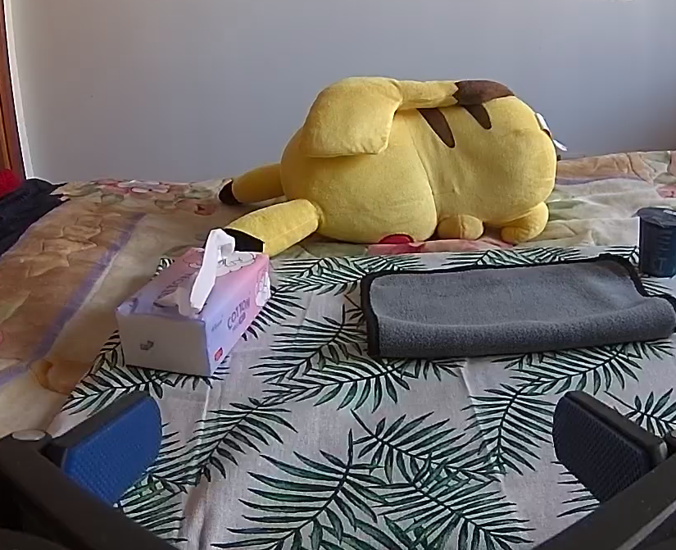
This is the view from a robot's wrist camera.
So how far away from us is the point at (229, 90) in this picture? about 1.70 metres
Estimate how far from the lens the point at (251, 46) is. about 1.65 metres
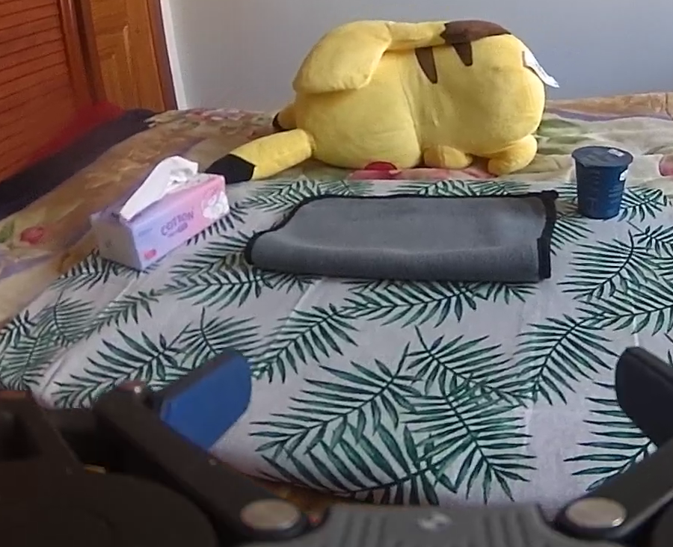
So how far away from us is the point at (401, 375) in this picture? about 0.38 metres
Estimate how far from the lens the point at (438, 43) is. about 0.72 metres
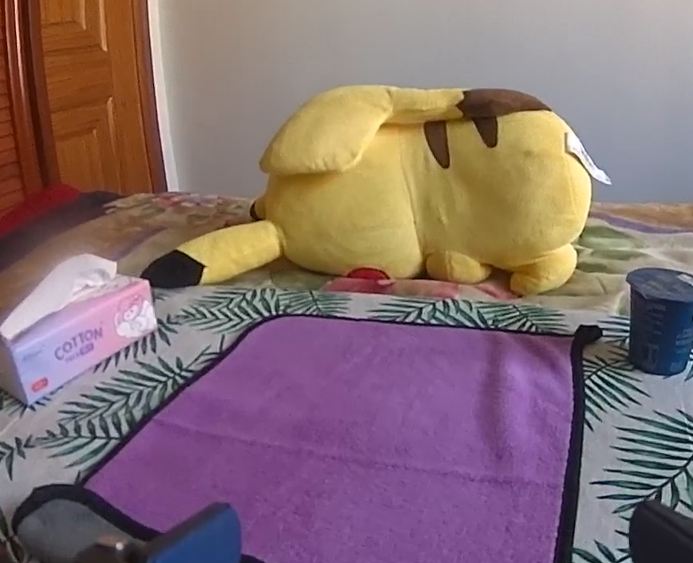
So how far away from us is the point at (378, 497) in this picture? about 0.29 metres
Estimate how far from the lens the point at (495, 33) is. about 1.42 metres
